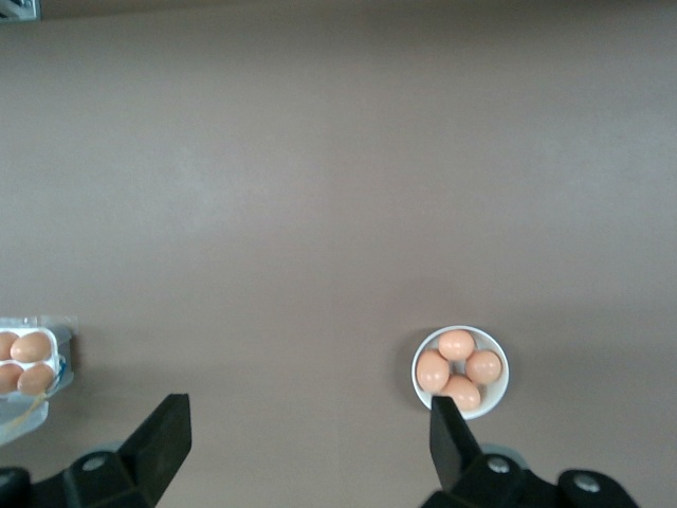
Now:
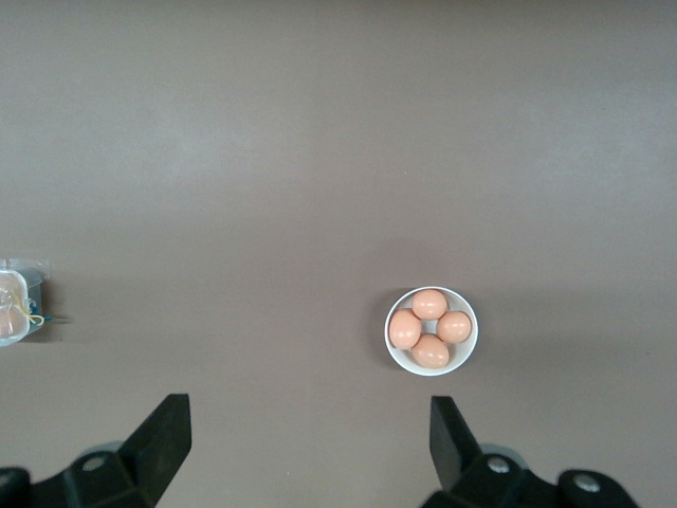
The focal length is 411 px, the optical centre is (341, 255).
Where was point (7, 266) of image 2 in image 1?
[39, 323]
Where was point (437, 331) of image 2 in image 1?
[466, 372]
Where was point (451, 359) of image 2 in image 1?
[482, 400]
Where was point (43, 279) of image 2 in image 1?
[72, 335]
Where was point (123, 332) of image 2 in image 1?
[149, 385]
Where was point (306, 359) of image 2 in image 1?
[333, 405]
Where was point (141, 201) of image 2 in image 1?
[164, 254]
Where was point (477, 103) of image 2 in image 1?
[490, 139]
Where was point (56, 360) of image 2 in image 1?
[84, 415]
